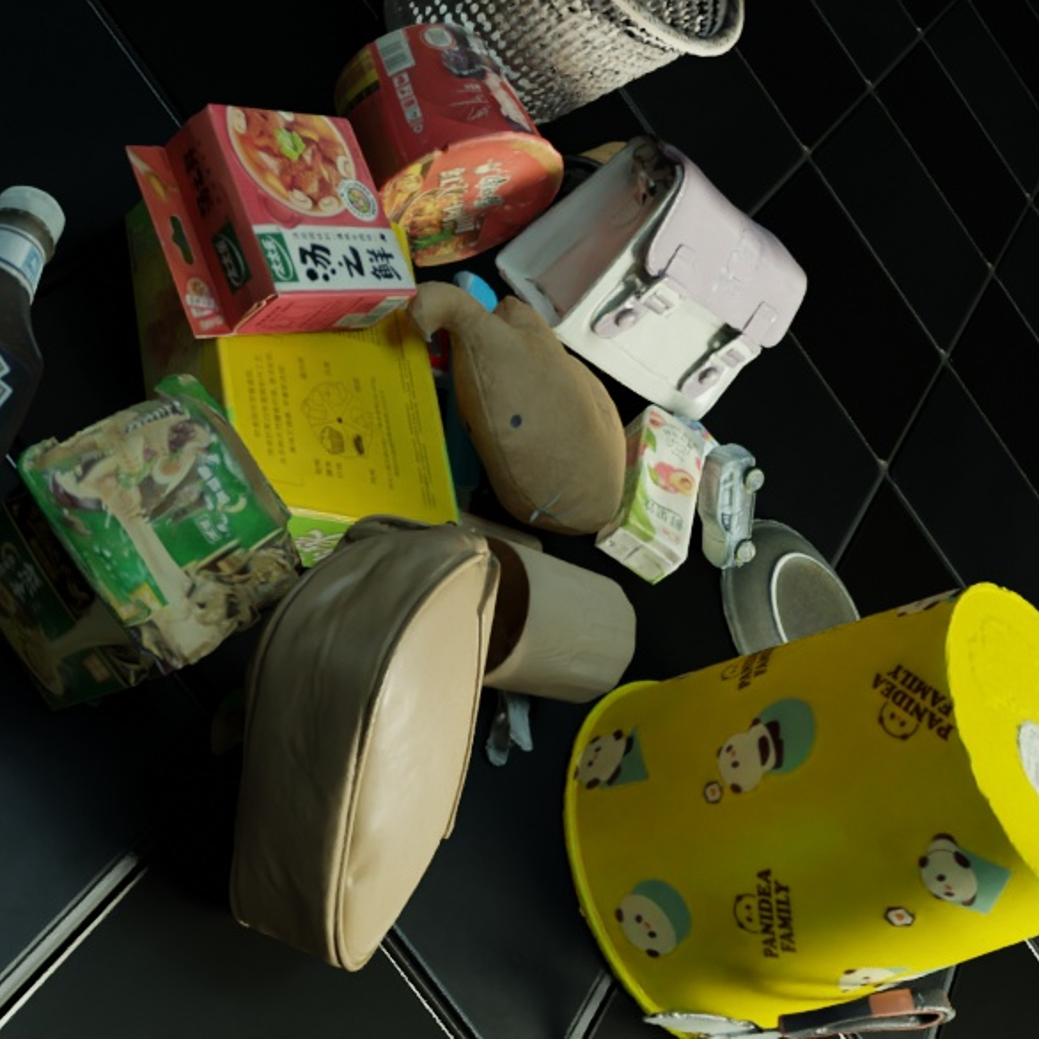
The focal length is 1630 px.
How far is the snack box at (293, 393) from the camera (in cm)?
90.0
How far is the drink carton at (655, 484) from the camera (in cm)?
112.3
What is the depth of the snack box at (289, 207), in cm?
85.6
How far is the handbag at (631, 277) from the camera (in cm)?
111.7
